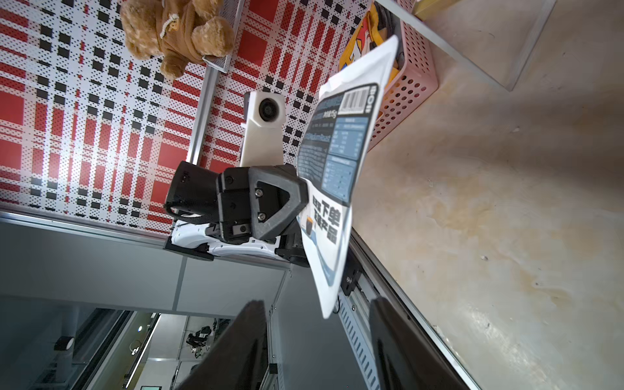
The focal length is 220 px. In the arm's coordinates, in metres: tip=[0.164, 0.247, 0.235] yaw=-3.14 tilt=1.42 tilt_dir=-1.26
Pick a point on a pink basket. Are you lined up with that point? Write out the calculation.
Pink basket: at (402, 87)
Spot straight below the gripper: (578, 362)
Error right in the image ≈ 0.018 m (measured parallel to the ground, though from here the point appears left of the landing spot)
Error up in the image ≈ 0.355 m
Image right, in the arm's axes = (cos(yaw), sin(yaw)) = (cos(-3.14), sin(-3.14)) = (-1.000, -0.002)
Image up, in the arm's axes = (-sin(yaw), cos(yaw)) = (0.002, -1.000)
Move = error right * image right + error up * image up = 0.018 * (-1.000, -0.002) + 0.355 * (0.002, -1.000) = (-0.017, -0.355) m
Goal = tip + move = (0.164, 0.247) + (-0.017, -0.355) = (0.147, -0.108) m
Distance to move = sqrt((-0.017)^2 + (-0.355)^2) = 0.355 m
Lined up (within 0.02 m)? 0.355 >= 0.02, so no
